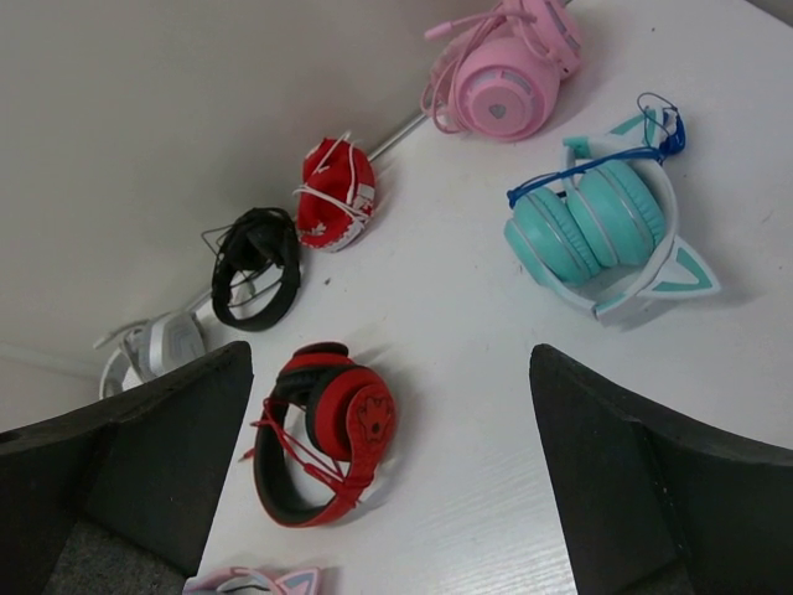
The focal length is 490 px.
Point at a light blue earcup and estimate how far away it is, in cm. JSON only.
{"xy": [617, 216], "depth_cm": 34.8}
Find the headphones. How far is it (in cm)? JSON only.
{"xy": [497, 77], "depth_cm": 46.6}
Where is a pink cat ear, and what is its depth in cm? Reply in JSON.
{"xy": [310, 577], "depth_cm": 44.3}
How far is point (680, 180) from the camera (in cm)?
40.2
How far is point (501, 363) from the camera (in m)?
0.44
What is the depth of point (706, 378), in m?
0.33
